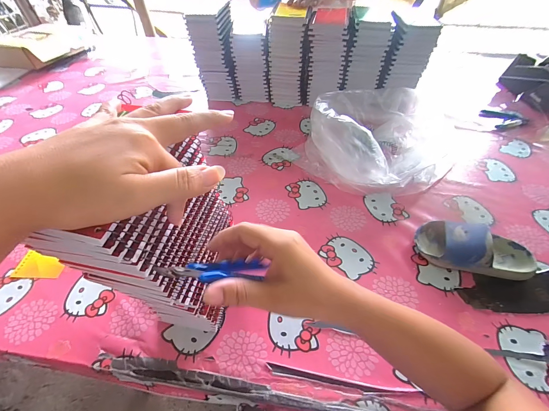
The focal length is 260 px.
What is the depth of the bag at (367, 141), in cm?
56.1
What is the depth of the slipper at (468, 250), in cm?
42.5
